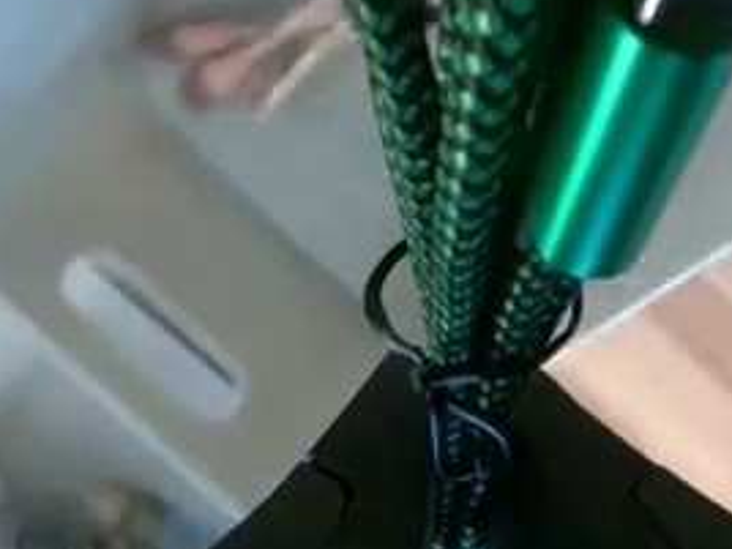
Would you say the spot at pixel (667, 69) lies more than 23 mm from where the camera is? Yes
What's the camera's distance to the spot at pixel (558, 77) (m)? 0.060 m
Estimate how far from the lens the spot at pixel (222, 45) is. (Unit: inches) 9.6 in
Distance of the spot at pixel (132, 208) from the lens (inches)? 9.8 in
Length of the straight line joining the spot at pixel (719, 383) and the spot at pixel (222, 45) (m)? 0.168 m
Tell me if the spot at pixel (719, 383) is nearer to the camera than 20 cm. No
